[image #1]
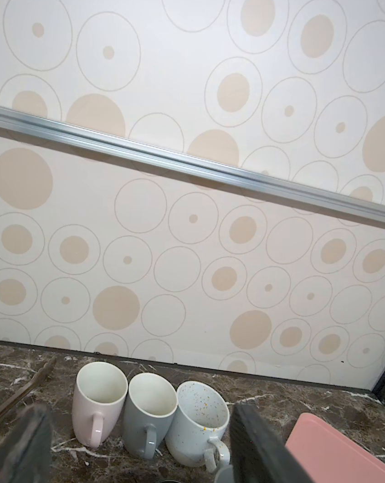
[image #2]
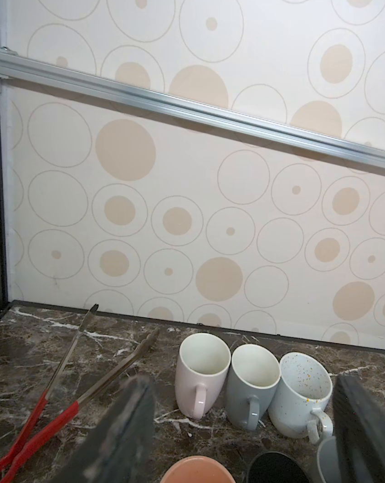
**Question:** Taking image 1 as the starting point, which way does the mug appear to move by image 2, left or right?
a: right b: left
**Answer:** a

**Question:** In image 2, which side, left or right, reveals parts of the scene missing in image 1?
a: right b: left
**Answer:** b

